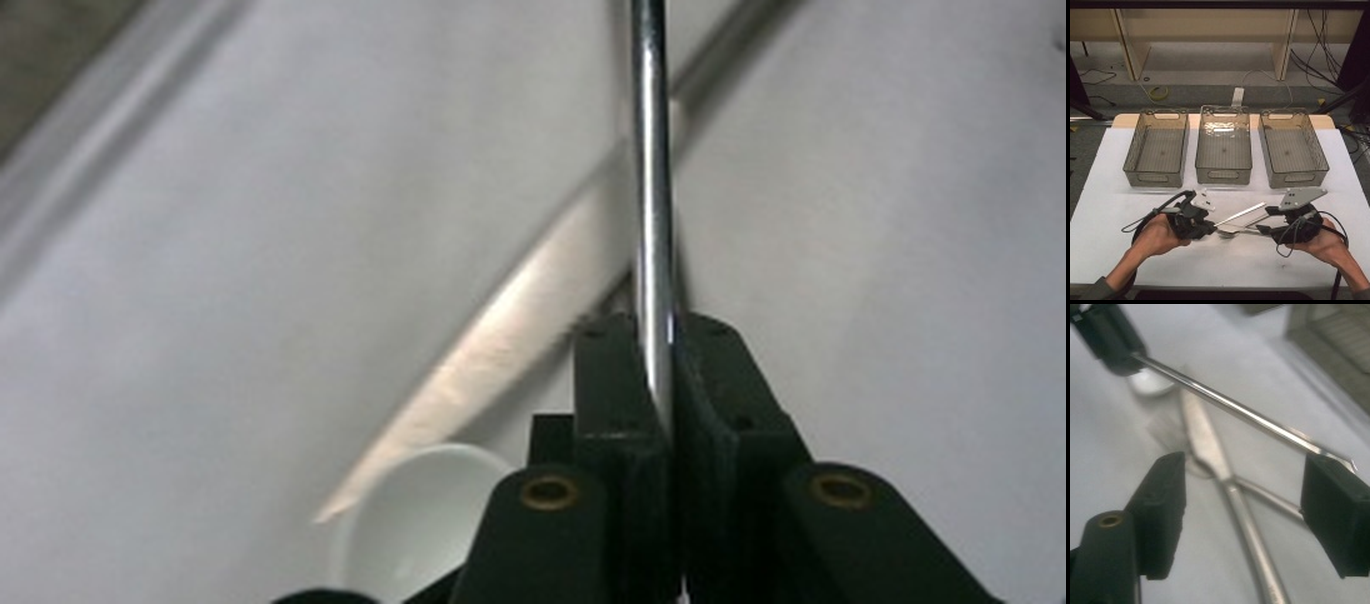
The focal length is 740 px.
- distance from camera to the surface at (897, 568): 5.8 centimeters
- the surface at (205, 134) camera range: 19.9 centimeters
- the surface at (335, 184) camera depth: 19.3 centimeters
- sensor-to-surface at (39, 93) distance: 19.3 centimeters
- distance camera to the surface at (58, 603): 16.1 centimeters
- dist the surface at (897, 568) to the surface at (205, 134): 19.3 centimeters
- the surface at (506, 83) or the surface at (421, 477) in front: the surface at (421, 477)
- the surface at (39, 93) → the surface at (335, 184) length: 7.5 centimeters
